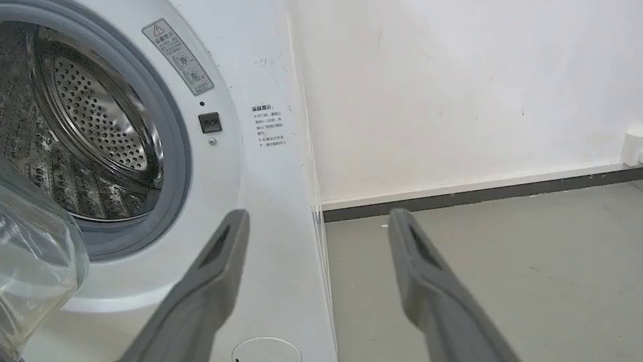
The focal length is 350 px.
**what is distance between the spot at pixel column 54, row 333 and the drum seen at column 79, row 125
Give it in millimetres. A rough figure will do.**
about 451 mm

**Which is closer to the camera if you compare the drum seen at column 79, row 125 and the spot at pixel column 130, row 301?**
the spot at pixel column 130, row 301

**the depth at the spot at pixel column 54, row 333? Give it in millimetres. A rough figure will do.**
about 518 mm

**Depth of the spot at pixel column 35, row 65 from the viewer? Give it in millimetres. A rough figure will do.**
about 698 mm

**For this image, determine the depth of the spot at pixel column 416, row 125. Give it in millimetres. A rough figure will do.**
about 925 mm

**Work out how far the spot at pixel column 318, row 54 is from the spot at pixel column 35, row 65. Give it in millimetres. A rough figure will do.**
about 597 mm

